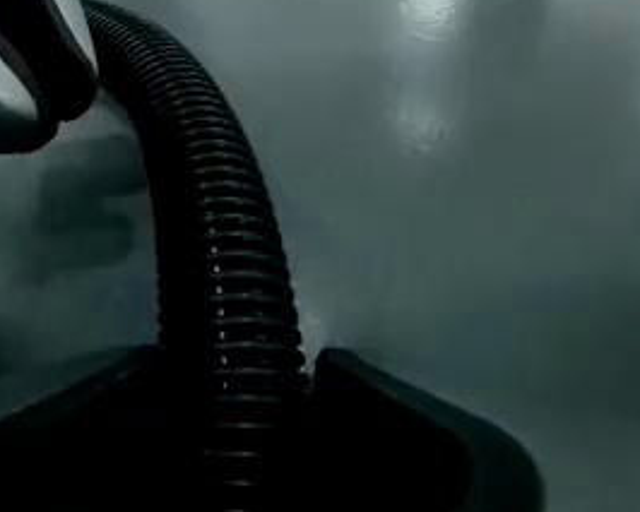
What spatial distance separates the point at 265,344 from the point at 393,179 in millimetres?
89

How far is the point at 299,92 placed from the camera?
0.171 m

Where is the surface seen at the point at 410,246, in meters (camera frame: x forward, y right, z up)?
(0.141, 0.034, 0.003)

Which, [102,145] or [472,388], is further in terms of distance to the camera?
[102,145]

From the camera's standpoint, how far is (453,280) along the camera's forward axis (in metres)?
0.136

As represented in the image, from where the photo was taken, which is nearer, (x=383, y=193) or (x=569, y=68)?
(x=383, y=193)

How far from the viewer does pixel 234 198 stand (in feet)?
0.357

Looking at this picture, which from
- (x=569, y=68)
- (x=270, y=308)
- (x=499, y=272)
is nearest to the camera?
(x=270, y=308)

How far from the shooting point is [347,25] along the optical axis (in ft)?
0.642

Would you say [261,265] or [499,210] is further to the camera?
[499,210]

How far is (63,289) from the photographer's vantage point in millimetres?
125

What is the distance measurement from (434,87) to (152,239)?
0.511 ft

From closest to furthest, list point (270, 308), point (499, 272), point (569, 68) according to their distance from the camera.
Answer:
1. point (270, 308)
2. point (499, 272)
3. point (569, 68)

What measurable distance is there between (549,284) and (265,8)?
0.729ft

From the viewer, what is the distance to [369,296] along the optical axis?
13.3 cm

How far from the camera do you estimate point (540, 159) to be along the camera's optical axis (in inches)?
6.30

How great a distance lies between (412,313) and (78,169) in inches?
6.25

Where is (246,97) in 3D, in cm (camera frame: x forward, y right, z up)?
(16.8, -3.5, 7.9)

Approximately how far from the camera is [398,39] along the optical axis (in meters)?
0.191

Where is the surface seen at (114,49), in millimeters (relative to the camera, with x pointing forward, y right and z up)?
(119, -84, 84)

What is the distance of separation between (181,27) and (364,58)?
0.121 meters

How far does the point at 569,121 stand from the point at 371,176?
0.381ft

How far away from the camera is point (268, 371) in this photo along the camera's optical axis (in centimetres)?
9.8
